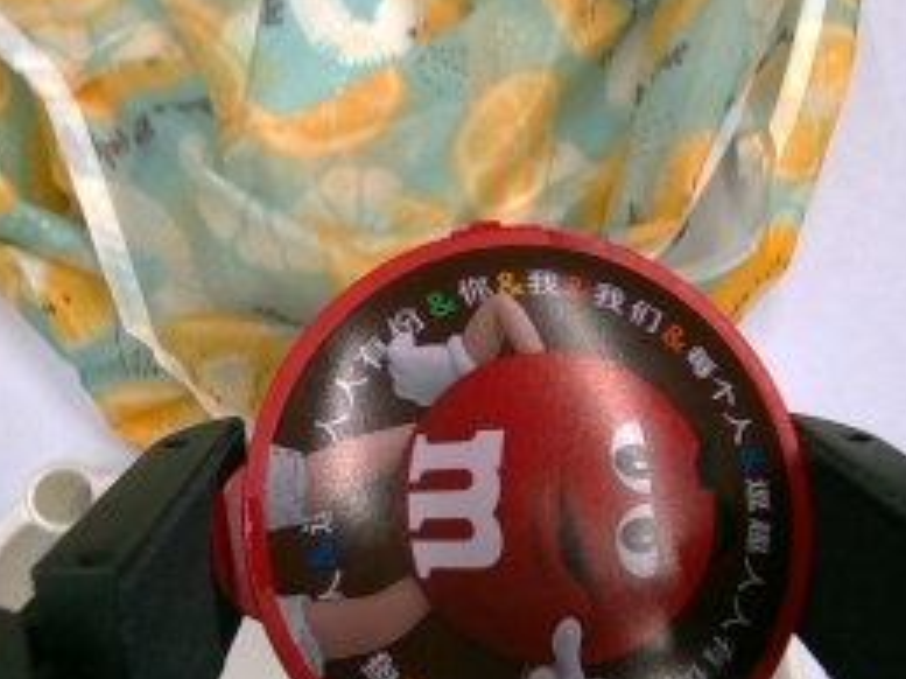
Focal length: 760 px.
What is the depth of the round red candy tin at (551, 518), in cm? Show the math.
Physical size ≈ 6.1 cm
Endpoints: (246, 518), (802, 518)
Size in pixels = 802 - 246 = 556 px
Distance = focal length * physical size / size in pixels = 760 * 6.1 / 556 = 8.3 cm
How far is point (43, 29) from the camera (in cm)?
17.1
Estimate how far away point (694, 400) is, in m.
0.083
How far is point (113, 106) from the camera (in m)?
0.170
